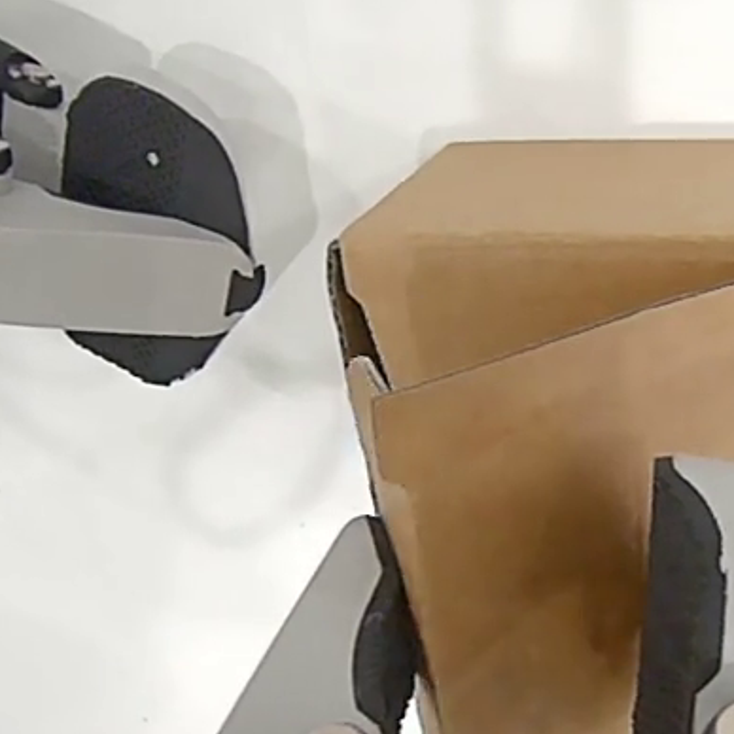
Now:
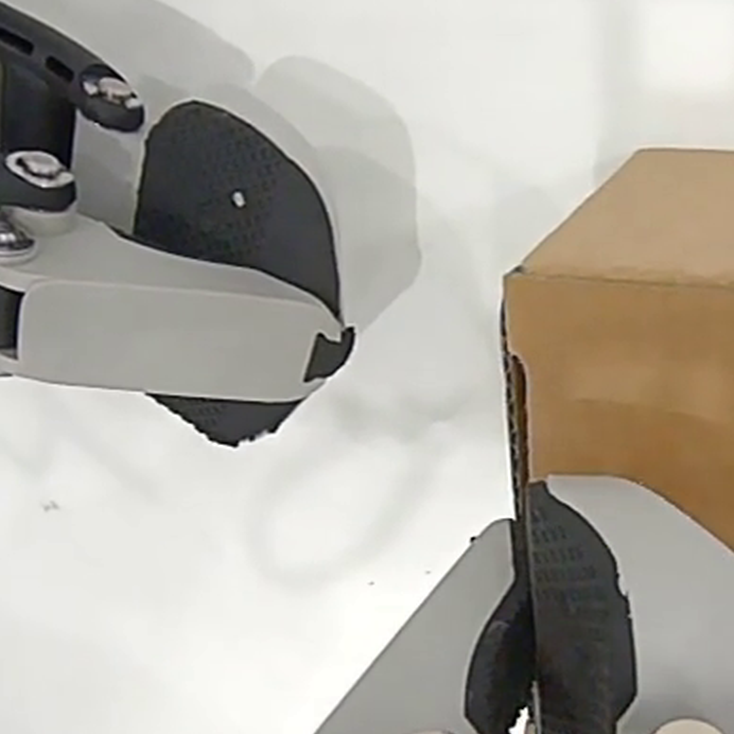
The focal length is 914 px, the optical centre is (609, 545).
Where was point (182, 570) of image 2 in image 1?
[124, 538]
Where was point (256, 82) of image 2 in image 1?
[157, 64]
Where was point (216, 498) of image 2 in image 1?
[142, 464]
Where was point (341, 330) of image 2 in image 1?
[253, 267]
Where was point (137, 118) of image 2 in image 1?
[57, 95]
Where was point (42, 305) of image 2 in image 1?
out of view
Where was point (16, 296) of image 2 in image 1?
out of view
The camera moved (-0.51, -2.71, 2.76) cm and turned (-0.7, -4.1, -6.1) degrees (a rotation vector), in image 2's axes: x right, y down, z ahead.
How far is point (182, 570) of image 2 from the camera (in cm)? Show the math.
Match in image 1: (124, 538)
Lens distortion: small
Corrected for the turn = (124, 538) rotated by (0.7, 4.1, 6.1) degrees = (208, 481)
Shift in y = 481 - 570 = -89 px
Pixels from centre = 481 - 545 = -64 px
Depth = (focal length * move down - pixels from centre * move ahead) / shift = (914 * (-2.71) - (-64) * 2.76) / (-89) = (-2476.94 - (-176.64)) / (-89) = -2300.3 / (-89) = 25.8 cm
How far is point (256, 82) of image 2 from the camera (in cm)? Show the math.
Match in image 1: (157, 64)
Lens distortion: too large to triangulate
Depth ~ 18.1 cm
